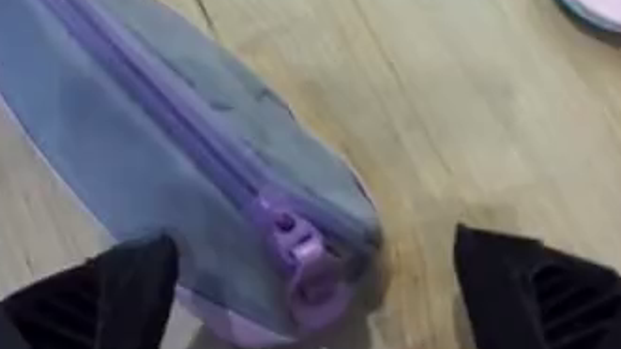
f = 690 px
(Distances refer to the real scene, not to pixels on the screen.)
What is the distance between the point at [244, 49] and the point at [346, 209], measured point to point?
126 mm
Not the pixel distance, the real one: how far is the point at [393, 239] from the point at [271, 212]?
104 mm
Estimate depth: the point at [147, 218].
231 mm
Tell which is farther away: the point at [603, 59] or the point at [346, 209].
the point at [603, 59]
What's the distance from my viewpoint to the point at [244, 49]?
315 mm
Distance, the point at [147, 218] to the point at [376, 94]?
124 mm
